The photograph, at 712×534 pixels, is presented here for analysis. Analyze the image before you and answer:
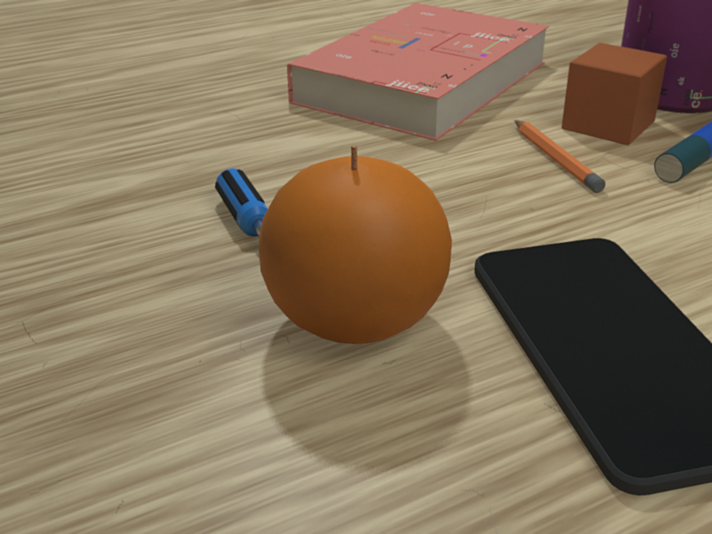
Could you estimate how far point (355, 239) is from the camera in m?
0.334

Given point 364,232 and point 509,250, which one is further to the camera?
point 509,250

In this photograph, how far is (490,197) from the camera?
0.494 metres

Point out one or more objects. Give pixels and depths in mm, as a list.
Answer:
- book (417, 69): 586 mm
- pencil (561, 156): 522 mm

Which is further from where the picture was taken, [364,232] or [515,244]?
[515,244]

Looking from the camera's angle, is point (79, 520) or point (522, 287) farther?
point (522, 287)

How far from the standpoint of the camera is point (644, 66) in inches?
21.22

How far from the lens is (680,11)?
556 mm

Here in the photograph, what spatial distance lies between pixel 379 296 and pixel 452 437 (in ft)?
0.199

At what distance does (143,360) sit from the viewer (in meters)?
0.373

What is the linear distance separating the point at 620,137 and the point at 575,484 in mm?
300

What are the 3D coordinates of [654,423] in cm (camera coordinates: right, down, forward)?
(11.1, 5.8, 32.5)

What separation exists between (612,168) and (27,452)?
363 millimetres

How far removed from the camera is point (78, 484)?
313 mm

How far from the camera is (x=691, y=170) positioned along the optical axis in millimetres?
506

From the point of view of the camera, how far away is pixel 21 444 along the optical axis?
331 mm

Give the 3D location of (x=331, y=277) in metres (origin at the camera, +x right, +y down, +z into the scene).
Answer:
(-0.010, 0.004, 0.337)

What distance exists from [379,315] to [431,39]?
350mm
